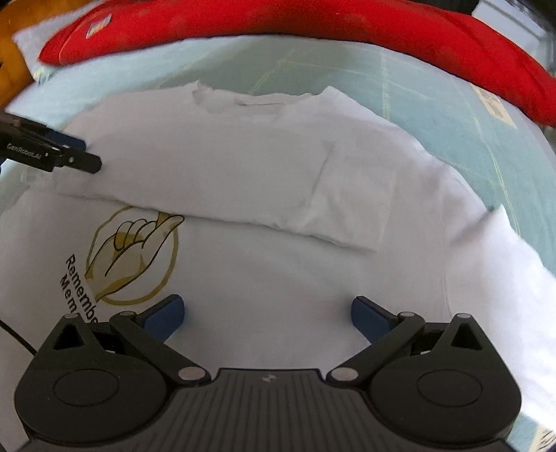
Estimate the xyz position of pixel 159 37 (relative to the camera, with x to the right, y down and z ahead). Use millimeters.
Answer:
(-257, -478, 433)

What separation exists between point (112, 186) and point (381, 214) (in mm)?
205

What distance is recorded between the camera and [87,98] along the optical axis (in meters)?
0.327

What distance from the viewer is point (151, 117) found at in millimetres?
236

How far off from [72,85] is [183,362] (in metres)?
0.696

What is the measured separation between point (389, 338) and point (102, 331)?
9.7cm

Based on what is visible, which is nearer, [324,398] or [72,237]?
[324,398]

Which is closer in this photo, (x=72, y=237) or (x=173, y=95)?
(x=72, y=237)

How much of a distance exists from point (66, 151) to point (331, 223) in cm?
20.7

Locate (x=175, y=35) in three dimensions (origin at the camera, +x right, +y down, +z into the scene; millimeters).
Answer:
(-213, -466, 428)

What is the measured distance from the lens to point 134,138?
0.709ft

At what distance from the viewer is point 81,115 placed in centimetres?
27.0

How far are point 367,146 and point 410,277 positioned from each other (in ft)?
0.360

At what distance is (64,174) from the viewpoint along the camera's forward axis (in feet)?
0.664

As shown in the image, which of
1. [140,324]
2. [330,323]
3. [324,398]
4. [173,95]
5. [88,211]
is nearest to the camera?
[324,398]

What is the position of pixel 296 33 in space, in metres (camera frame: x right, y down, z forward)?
(0.054, -0.404, 0.389)

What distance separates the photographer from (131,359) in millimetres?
57

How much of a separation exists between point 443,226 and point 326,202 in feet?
0.279

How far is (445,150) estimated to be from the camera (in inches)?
8.02

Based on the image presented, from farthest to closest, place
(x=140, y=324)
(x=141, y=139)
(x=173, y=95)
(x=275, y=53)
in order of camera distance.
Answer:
(x=275, y=53), (x=173, y=95), (x=141, y=139), (x=140, y=324)

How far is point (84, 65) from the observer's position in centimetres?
50.6

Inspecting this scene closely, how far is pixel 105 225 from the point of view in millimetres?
165
